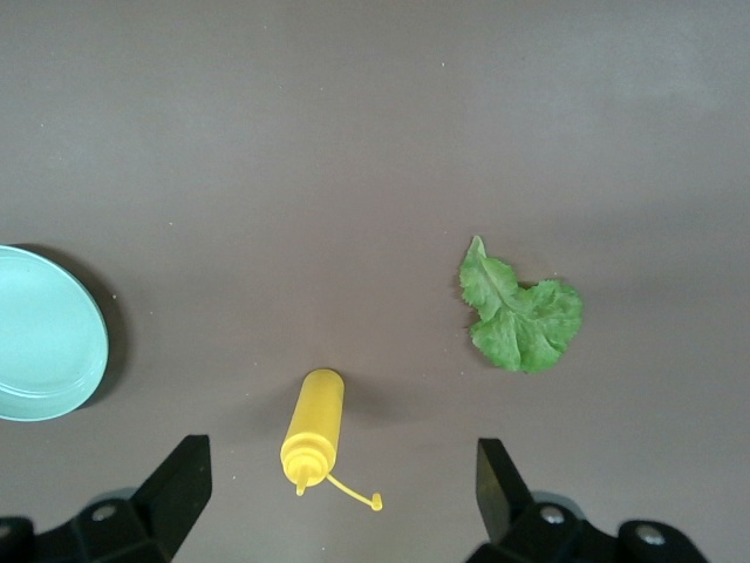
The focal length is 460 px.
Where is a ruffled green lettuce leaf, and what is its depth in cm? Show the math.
Position in the image: (523, 319)
Endpoints: (460, 286), (568, 344)
Size in pixels = sqrt((568 - 460)^2 + (344 - 286)^2) = 123 px
Real size ≈ 14.0 cm
Distance from the camera = focal length * real size / size in pixels = 460 * 14.0 / 123 = 52.4 cm
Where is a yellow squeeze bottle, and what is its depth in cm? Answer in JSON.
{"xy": [313, 428], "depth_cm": 39.6}
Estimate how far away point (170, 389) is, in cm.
51.9
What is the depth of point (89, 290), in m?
0.487
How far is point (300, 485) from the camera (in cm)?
36.2
